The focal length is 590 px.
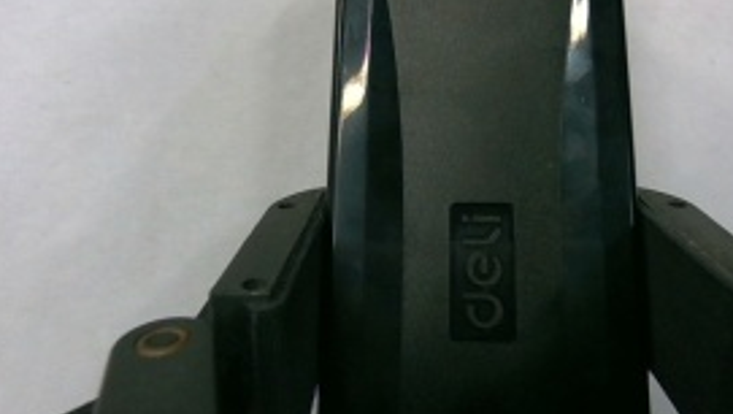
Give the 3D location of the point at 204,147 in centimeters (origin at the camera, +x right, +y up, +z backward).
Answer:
(-3.4, 1.3, -12.9)

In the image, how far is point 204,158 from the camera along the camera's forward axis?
129mm

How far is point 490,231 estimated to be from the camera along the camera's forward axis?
0.084m

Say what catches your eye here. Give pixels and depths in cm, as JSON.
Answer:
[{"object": "eraser", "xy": [482, 220], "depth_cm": 8.4}]

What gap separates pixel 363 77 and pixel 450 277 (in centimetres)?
3.3

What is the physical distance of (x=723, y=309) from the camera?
0.204 feet

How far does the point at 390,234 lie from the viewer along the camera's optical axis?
0.086 meters

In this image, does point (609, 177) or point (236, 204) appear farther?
point (236, 204)

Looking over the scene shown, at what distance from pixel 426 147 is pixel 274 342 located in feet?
0.120

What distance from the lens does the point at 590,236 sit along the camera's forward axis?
0.082m

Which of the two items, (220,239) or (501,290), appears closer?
(501,290)

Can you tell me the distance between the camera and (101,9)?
0.139 m

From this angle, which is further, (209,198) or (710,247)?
(209,198)

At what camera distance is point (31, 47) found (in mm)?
139

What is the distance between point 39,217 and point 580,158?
0.363 ft

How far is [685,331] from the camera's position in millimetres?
70

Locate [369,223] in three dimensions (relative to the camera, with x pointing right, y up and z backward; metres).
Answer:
(0.001, -0.002, -0.086)

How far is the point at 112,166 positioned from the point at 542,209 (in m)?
0.093
